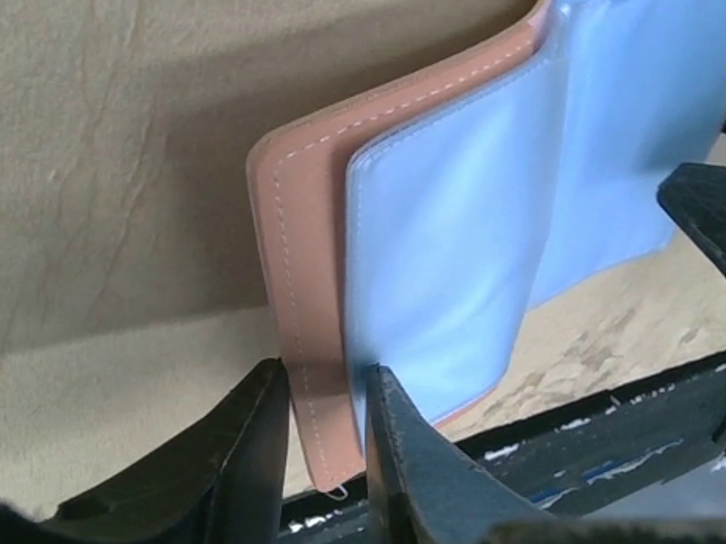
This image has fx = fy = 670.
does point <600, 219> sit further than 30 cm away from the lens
no

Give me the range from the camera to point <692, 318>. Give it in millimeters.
The camera is 308 mm from point <692, 318>.

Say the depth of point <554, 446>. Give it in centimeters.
31.9 cm.

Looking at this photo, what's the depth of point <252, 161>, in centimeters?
It's roughly 11.1 cm from the lens.

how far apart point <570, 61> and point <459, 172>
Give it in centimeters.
Approximately 3.9 cm.

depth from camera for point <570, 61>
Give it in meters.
Close to 0.146 m.

